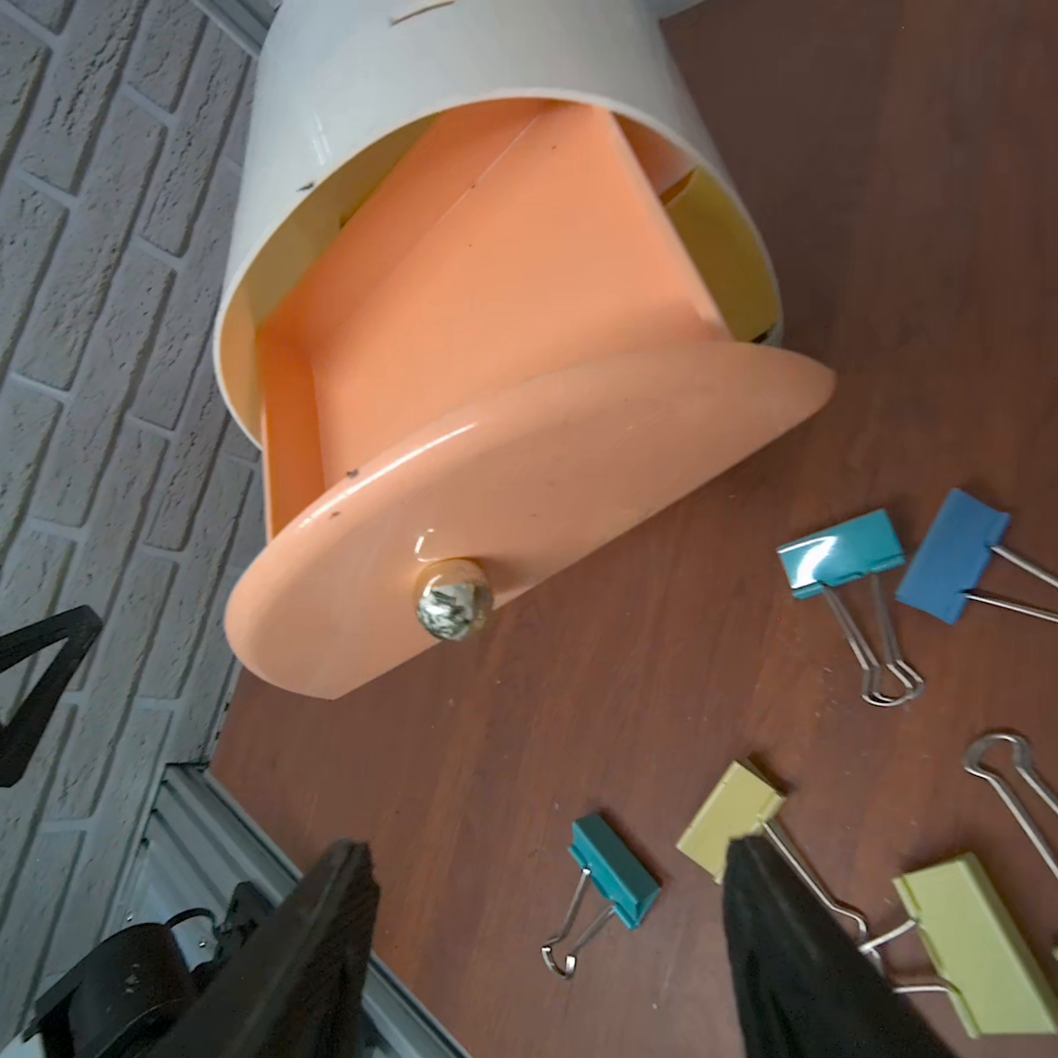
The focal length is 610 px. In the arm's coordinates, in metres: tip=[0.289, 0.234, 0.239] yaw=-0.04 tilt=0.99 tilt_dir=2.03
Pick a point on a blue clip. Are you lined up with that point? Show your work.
Blue clip: pixel (967, 531)
Going straight down, the gripper lands at: (862, 817)
Gap right in the image: about 0.062 m
Gap up in the image: about 0.109 m
Image right, in the arm's axes = (cos(yaw), sin(yaw)) = (cos(-0.04), sin(-0.04)) = (0.999, -0.040)
Image up, in the arm's axes = (-sin(yaw), cos(yaw)) = (0.040, 0.999)
Move = gap right * image right + gap up * image up = 0.062 * (0.999, -0.040) + 0.109 * (0.040, 0.999) = (0.066, 0.106) m
Target = tip + move = (0.289, 0.234) + (0.066, 0.106) = (0.355, 0.340) m
Length of the move = sqrt(0.066^2 + 0.106^2) = 0.125 m
Lined up (within 0.02 m)? 0.125 >= 0.02, so no
